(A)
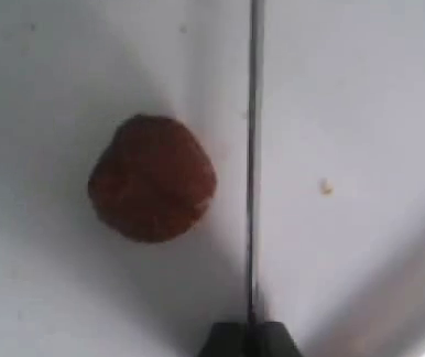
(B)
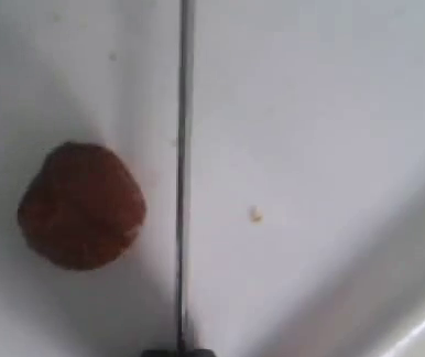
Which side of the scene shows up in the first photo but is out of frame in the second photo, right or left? Left
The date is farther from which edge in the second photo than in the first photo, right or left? Right
